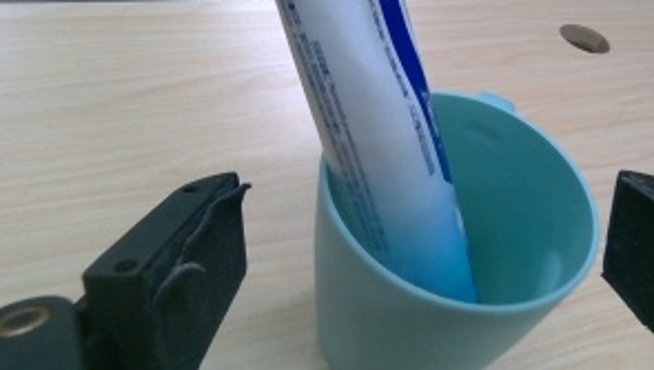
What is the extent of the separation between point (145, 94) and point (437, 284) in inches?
9.16

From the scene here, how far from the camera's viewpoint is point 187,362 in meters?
0.078

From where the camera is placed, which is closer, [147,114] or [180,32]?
[147,114]

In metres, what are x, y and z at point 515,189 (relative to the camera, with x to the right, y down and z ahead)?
(0.071, 0.002, 0.175)

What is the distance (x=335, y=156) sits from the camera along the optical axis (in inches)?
5.07

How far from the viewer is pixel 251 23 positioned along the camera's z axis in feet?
1.236

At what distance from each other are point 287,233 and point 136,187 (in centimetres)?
8.2

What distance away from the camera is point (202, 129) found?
29.2cm

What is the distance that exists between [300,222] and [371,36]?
153 millimetres

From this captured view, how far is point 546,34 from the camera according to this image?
1.399 feet

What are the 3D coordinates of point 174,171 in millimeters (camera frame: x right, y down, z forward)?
(-81, -7, 268)

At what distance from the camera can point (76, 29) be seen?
0.345 m

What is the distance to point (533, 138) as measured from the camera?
164 millimetres

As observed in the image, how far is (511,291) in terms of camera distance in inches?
7.12

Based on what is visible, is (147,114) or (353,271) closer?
(353,271)

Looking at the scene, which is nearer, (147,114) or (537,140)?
(537,140)

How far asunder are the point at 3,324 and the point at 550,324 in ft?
0.732
